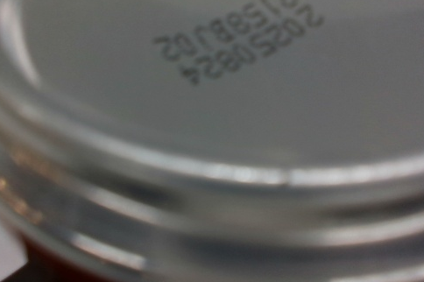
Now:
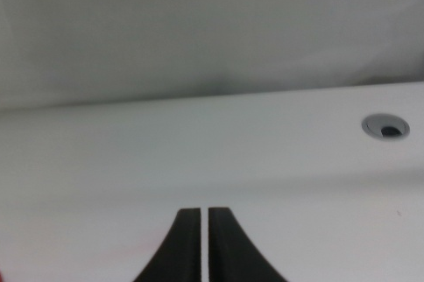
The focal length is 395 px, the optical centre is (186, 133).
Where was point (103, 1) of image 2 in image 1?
out of view
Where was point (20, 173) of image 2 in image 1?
out of view
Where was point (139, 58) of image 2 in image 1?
out of view
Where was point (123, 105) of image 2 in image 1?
out of view
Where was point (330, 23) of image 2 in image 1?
out of view
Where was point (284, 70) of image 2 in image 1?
out of view
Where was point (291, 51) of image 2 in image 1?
out of view
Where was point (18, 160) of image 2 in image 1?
out of view
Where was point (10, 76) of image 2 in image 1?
out of view
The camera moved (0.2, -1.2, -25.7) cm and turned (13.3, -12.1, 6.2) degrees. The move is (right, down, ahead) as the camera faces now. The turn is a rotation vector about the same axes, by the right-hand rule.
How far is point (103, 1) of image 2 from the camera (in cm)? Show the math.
In image 1: out of view, so can't triangulate
Estimated depth ≈ 53.8 cm
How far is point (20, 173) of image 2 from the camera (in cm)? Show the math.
In image 1: out of view, so can't triangulate
Estimated depth ≈ 51.1 cm
